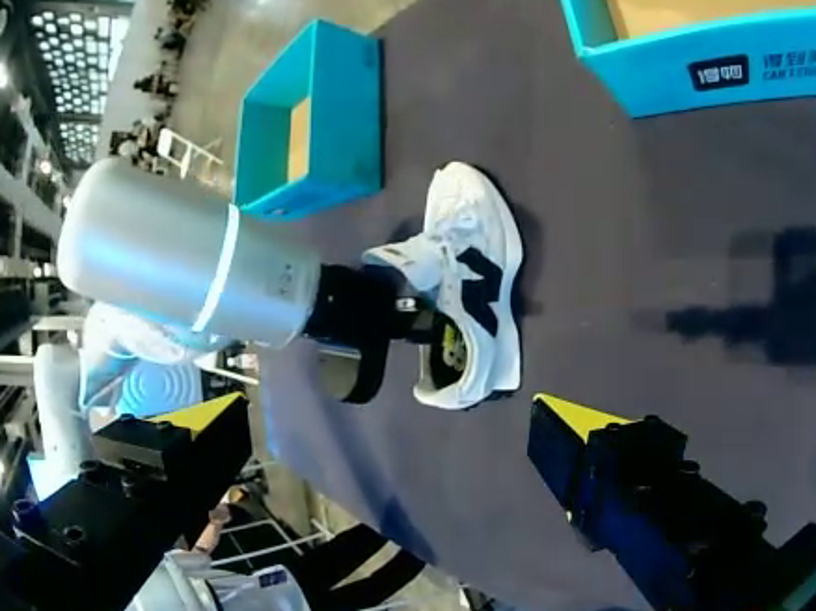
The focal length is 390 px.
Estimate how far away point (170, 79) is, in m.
6.108
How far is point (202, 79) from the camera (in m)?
5.236
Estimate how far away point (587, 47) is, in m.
0.238
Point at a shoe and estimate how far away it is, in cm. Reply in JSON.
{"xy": [462, 261], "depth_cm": 41.9}
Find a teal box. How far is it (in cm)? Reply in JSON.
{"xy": [330, 66], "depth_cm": 58.5}
